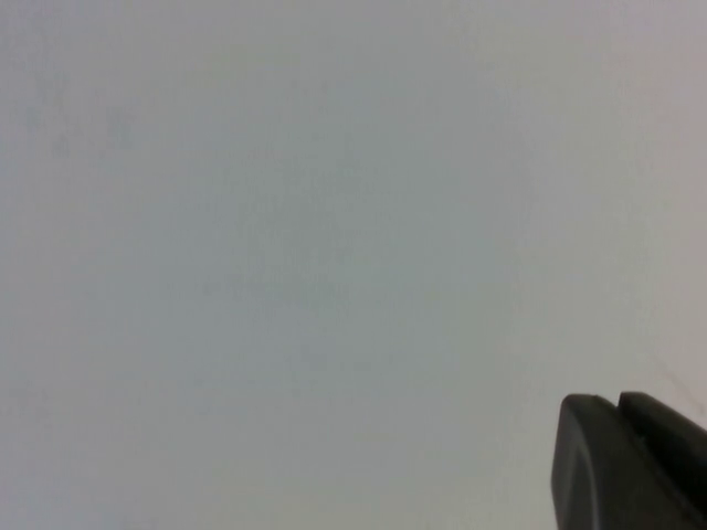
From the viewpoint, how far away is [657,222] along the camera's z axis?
0.488 m

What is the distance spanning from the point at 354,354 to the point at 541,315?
144 millimetres

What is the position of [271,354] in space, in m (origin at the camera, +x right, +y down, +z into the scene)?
(-0.059, 0.062, 0.507)

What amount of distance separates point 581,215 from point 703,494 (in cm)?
42.6

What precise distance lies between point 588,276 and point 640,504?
1.459 ft

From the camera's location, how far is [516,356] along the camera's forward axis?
1.670 ft

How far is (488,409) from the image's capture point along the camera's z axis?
51.9 centimetres

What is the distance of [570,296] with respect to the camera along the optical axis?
1.640ft

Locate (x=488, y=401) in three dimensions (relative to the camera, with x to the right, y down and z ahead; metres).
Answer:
(0.108, 0.099, 0.518)

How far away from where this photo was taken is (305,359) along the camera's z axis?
50.9 cm

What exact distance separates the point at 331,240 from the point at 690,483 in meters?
0.408

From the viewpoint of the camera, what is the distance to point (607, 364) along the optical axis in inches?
20.09

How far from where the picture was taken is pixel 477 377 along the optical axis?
51.3 cm

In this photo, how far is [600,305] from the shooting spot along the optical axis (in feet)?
1.645

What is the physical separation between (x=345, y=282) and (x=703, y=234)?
0.864 ft

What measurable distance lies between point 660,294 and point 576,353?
75mm

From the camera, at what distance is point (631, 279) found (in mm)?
497

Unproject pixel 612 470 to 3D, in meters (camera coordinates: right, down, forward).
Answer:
(0.033, 0.025, 0.085)
